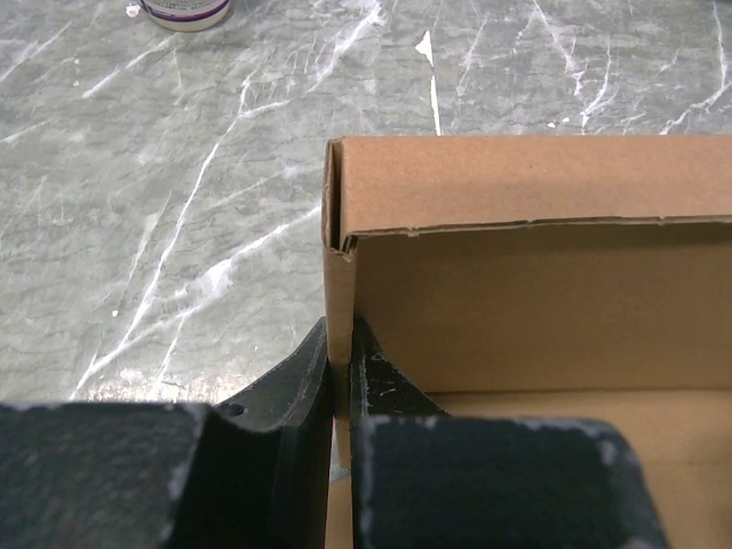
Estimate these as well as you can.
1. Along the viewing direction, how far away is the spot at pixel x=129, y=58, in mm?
251 millimetres.
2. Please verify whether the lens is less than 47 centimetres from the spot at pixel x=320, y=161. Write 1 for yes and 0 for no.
1
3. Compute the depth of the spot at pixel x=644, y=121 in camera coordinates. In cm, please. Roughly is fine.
27 centimetres.
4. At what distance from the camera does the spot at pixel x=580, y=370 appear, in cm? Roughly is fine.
18 centimetres.
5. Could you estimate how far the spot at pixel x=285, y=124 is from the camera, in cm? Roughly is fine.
24 centimetres.
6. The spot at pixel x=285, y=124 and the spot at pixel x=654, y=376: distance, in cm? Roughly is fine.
21 centimetres.
